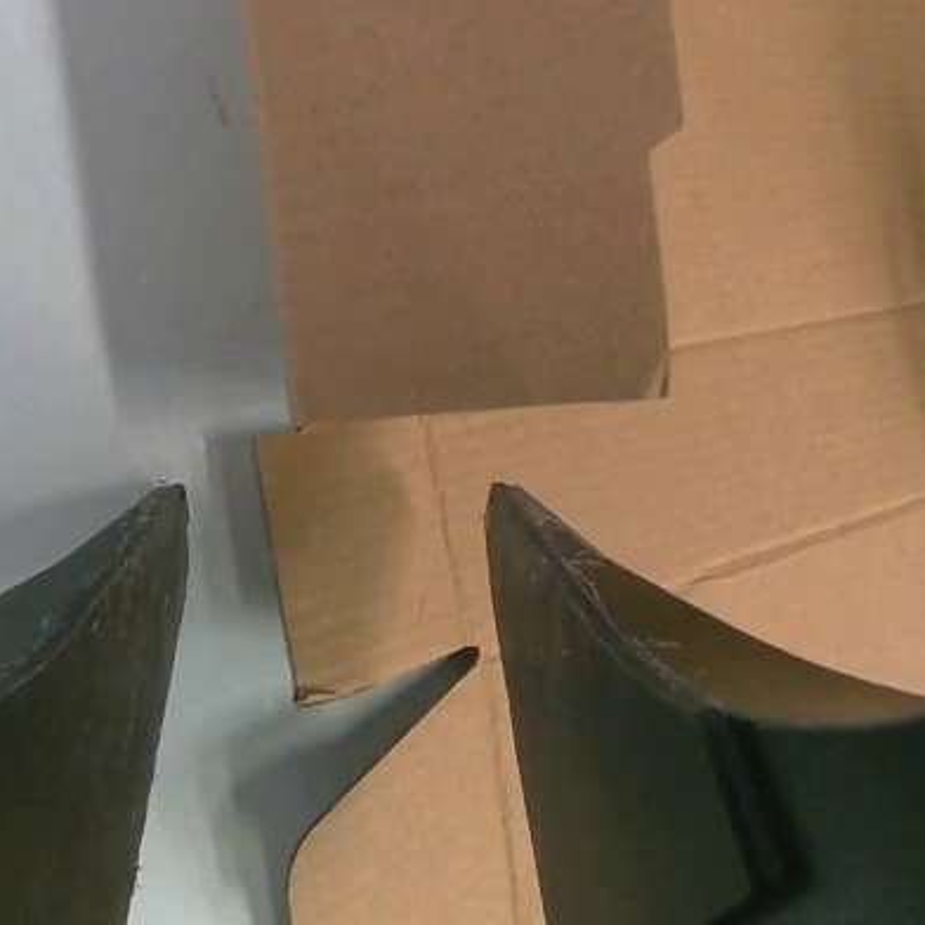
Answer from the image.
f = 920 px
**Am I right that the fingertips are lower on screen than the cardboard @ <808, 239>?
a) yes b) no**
a)

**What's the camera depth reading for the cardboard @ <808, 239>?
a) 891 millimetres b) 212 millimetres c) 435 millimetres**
b)

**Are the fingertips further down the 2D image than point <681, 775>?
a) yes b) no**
b)

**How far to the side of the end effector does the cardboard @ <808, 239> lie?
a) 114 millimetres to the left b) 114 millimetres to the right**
b)

